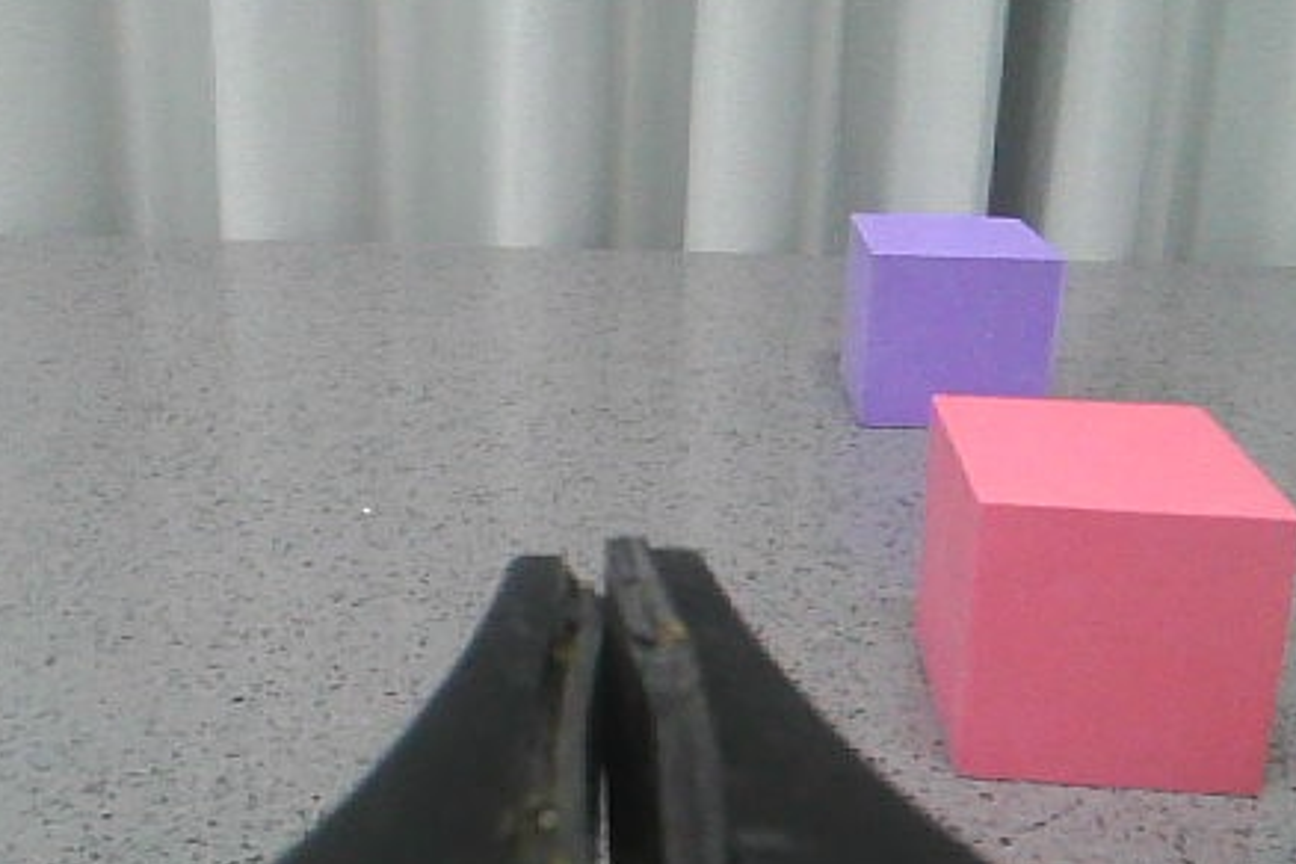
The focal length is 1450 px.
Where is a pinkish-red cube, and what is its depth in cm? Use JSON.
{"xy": [1111, 548], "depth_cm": 27.7}
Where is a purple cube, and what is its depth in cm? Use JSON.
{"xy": [954, 297], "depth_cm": 46.9}
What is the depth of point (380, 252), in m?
0.70
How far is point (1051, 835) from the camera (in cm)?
27.6
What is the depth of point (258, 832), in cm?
27.2
